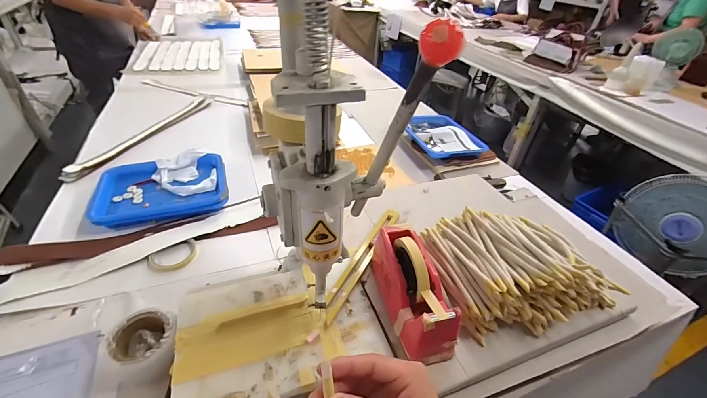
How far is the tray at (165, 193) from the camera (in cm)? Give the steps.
Edges: (85, 211), (226, 181)
True span ≈ 36.1 cm
Apparent span = √((226 - 85)² + (211 - 181)²) = 144 px
Focal length ≈ 320 px
Depth = focal length × true span / apparent span = 320 × 36.1 / 144 = 80.2 cm
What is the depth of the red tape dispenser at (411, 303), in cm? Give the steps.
Edges: (380, 229), (446, 360)
True span ≈ 23.4 cm
Apparent span = √((446 - 380)² + (360 - 229)²) = 147 px
Depth = focal length × true span / apparent span = 320 × 23.4 / 147 = 50.9 cm
